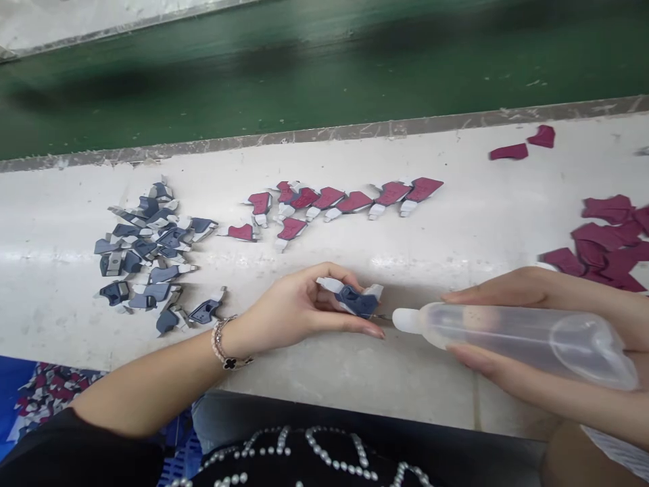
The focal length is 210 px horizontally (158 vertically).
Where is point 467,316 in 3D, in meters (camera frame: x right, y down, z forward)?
(0.078, 0.054, 0.145)

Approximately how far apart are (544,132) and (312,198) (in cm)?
26.7

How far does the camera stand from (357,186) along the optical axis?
0.274 meters

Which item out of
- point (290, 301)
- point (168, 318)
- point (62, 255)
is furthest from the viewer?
point (62, 255)

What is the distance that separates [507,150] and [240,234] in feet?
1.070

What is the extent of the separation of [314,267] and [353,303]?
5.3 cm

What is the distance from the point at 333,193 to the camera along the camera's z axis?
0.829ft

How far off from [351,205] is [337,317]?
157mm

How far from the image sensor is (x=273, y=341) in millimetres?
179

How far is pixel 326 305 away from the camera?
228mm

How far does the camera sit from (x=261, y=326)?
7.03 inches

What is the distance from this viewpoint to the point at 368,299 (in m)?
0.204

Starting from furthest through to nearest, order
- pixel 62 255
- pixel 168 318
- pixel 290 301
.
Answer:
pixel 62 255 > pixel 168 318 > pixel 290 301

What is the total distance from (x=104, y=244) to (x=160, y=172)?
0.166 metres

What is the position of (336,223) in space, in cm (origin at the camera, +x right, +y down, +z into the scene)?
(1.2, -3.3, 26.7)

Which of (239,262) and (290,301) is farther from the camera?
(239,262)

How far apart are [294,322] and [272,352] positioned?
0.096 metres

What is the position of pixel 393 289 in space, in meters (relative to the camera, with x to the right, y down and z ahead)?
(0.070, 0.064, 0.255)

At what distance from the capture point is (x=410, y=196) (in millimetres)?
262

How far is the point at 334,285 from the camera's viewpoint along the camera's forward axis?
19.5 cm

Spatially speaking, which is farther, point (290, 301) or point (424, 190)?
point (424, 190)

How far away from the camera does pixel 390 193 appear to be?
0.834 feet
